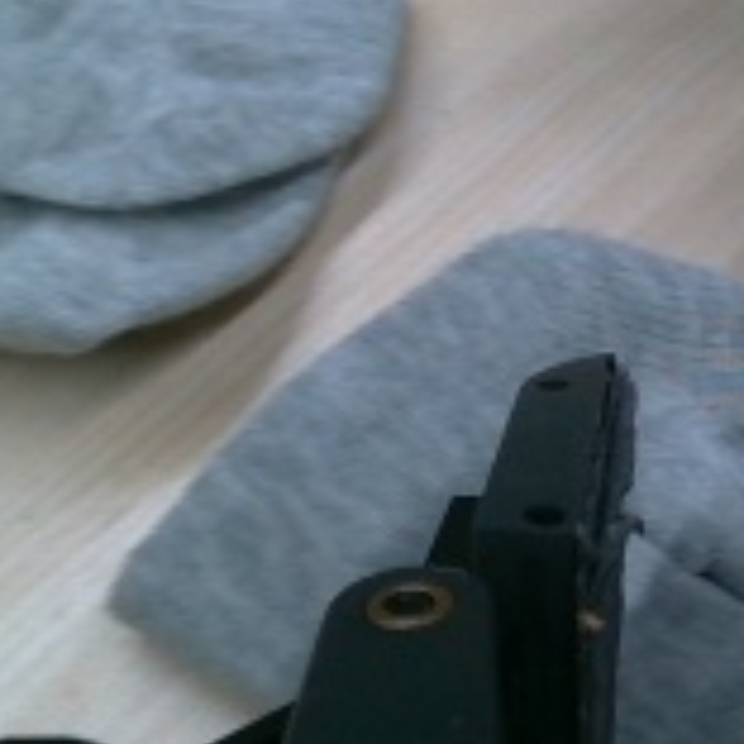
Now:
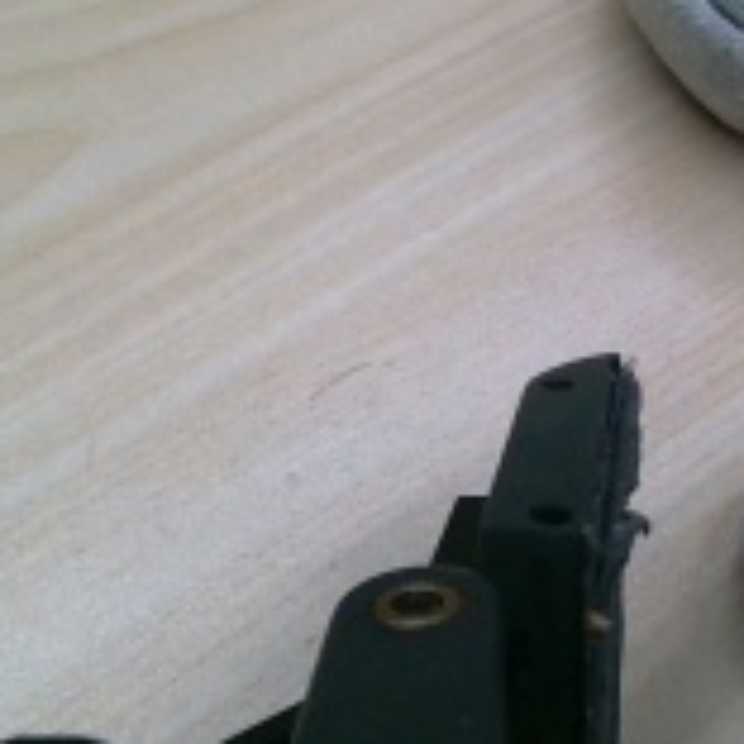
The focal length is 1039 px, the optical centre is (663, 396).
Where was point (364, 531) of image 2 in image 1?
out of view
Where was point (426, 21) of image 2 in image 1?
out of view
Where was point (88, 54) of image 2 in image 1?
out of view
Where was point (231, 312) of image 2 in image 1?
out of view
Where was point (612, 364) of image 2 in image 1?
on the gripper
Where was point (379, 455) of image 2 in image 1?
out of view
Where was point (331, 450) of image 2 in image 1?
out of view
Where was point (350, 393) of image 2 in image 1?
out of view
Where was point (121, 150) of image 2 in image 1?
out of view
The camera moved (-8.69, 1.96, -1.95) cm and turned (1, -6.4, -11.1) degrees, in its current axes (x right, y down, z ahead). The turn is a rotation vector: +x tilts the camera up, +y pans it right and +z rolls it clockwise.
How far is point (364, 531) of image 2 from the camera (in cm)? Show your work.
Match in image 1: out of view, so can't triangulate
Depth by eye ~ 13.0 cm
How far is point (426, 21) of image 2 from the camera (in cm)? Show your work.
Match in image 1: out of view, so can't triangulate
Depth by eye ~ 17.7 cm
